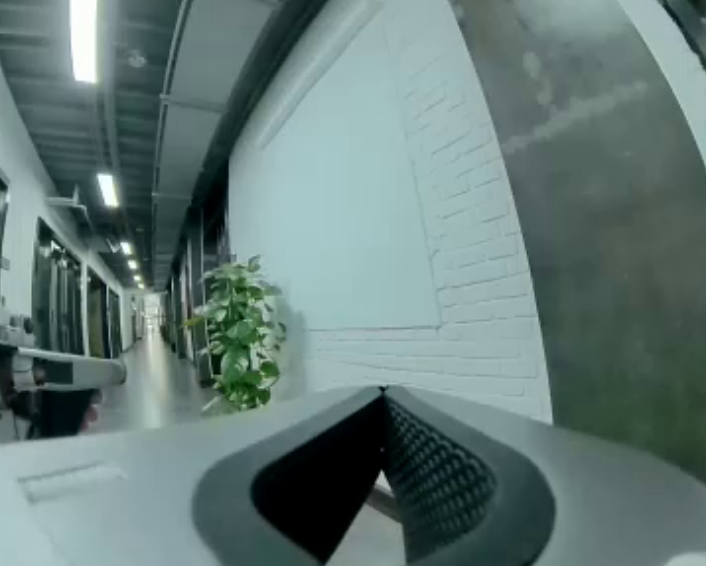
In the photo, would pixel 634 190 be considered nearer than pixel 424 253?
Yes

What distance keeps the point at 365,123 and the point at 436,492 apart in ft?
4.91

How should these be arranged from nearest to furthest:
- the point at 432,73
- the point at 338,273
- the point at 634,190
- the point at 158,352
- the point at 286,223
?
the point at 634,190, the point at 432,73, the point at 338,273, the point at 286,223, the point at 158,352

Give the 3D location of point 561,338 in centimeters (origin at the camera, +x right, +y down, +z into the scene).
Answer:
(42.3, 12.6, 53.3)

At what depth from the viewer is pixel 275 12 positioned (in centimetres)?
145.1

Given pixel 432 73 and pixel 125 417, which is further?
pixel 125 417

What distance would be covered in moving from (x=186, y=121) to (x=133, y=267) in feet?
16.95

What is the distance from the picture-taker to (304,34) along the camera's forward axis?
72.14 inches

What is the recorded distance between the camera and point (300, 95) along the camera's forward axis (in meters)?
1.84

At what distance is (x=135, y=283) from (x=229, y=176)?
4605mm

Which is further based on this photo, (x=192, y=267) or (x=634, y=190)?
(x=192, y=267)

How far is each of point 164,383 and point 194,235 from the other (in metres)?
2.74

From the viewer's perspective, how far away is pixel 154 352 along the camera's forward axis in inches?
225.50

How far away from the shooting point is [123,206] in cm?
455.3

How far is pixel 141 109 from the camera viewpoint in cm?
249.0

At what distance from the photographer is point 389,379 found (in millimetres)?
1323

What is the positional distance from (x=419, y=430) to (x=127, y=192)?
5.70 meters

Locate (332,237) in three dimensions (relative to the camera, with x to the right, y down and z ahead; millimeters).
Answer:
(-115, -245, 1611)

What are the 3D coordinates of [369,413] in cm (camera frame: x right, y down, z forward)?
(0.5, 4.6, 10.3)

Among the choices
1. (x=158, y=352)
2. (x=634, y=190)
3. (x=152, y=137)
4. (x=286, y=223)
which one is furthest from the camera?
(x=158, y=352)

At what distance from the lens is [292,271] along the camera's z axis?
2.05m

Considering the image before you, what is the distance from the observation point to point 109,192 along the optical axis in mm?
3733

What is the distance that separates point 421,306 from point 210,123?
2.73m
